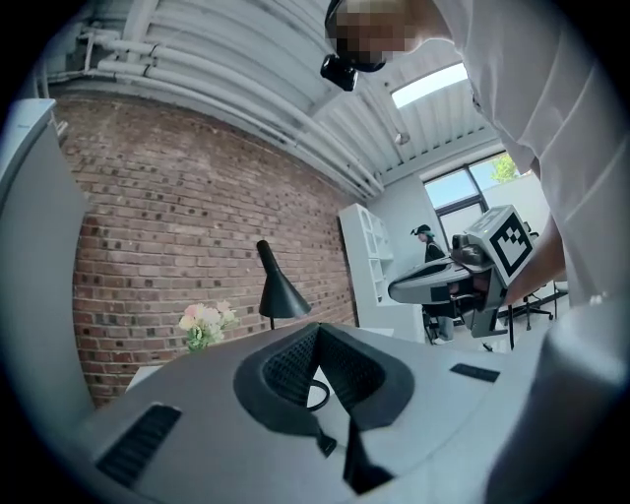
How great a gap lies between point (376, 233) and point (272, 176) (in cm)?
147.7

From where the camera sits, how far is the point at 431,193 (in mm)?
2429

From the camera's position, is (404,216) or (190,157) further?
(404,216)

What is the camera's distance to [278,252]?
1105mm

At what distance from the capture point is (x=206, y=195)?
2.616ft

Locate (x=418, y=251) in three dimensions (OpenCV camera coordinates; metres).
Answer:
(1.761, 0.028, 2.255)

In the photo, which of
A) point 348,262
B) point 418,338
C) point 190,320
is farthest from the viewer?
point 348,262

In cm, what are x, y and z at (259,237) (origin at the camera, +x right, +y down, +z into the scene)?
(-40.4, -8.7, 102.1)

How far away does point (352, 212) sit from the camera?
1.731 metres

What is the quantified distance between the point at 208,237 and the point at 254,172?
70.5cm

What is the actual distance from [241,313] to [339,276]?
1.063 meters

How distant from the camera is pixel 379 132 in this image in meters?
1.798

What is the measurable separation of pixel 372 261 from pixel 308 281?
0.786 m

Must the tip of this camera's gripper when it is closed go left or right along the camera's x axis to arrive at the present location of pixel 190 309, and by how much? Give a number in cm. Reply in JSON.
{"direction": "left", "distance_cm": 35.2}

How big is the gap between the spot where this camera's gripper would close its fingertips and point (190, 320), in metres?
0.419

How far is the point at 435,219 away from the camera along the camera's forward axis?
2122 mm

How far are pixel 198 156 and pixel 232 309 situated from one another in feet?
3.517

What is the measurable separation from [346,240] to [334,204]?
591mm

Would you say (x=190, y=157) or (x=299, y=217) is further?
(x=299, y=217)

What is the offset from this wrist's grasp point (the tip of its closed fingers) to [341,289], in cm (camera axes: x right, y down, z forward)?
(25.8, 37.3, 142.9)

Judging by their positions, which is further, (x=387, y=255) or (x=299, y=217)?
(x=387, y=255)

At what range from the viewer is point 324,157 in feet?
5.983

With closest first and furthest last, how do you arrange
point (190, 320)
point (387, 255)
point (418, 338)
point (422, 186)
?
point (190, 320) → point (418, 338) → point (387, 255) → point (422, 186)

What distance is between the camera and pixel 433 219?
214.3 centimetres

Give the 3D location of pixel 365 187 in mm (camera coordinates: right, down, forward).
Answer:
(895, -1127, 2493)

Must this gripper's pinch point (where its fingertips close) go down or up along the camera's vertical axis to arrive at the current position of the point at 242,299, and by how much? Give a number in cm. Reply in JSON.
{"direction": "down", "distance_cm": 24.8}

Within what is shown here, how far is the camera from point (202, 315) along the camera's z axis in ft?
1.102
